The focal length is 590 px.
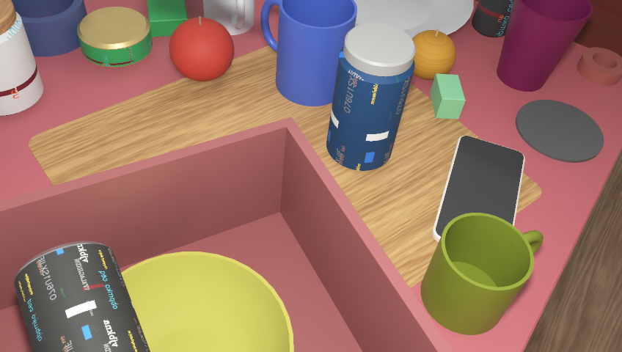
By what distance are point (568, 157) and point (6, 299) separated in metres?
0.59

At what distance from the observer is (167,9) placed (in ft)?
2.49

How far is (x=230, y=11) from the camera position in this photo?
750 mm

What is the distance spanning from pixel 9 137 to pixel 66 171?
0.08 metres

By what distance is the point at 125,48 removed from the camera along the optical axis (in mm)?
694

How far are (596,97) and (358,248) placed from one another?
48.3cm

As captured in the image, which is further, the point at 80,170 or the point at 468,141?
the point at 468,141

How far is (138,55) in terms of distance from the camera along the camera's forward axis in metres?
0.71

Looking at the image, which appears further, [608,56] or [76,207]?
[608,56]

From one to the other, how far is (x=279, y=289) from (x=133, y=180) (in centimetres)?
16.3

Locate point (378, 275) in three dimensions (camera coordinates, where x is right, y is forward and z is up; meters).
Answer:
(0.048, 0.422, -0.071)

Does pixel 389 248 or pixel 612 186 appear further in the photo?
pixel 612 186

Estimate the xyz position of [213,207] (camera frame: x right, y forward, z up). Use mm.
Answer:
(-87, 530, -28)

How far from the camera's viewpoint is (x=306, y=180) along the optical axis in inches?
19.46

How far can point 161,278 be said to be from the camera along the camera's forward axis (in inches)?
19.33

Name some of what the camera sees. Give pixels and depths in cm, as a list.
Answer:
- cup [539,39]: 68.4 cm
- phone [480,182]: 62.8 cm
- mug [483,262]: 55.3 cm

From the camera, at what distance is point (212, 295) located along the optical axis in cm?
50.0

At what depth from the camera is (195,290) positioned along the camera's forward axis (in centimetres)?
50.0
